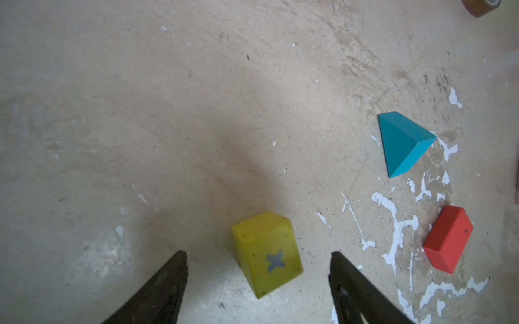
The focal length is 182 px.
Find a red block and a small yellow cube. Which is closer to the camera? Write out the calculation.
Red block: pixel (447, 242), depth: about 17.7 cm
Small yellow cube: pixel (266, 254), depth: about 9.5 cm
Depths: 9.5 < 17.7
Closer to the camera: small yellow cube
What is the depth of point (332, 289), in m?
0.09
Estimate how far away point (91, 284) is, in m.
0.09
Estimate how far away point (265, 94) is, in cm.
13.2
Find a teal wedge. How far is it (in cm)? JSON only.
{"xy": [404, 143], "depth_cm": 15.6}
